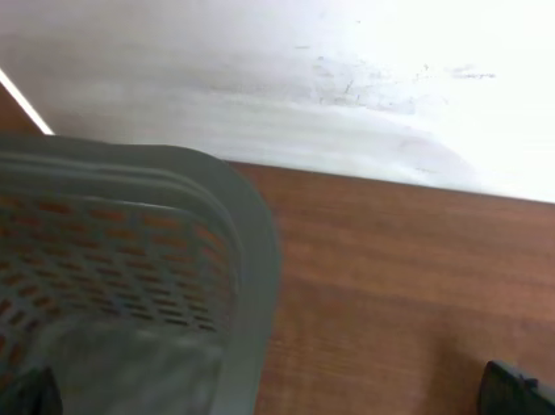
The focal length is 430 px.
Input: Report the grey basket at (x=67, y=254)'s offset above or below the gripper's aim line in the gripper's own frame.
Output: Down: 0.082 meters.
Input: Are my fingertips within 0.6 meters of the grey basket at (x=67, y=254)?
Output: Yes.
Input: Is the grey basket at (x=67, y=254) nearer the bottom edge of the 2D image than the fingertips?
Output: No.
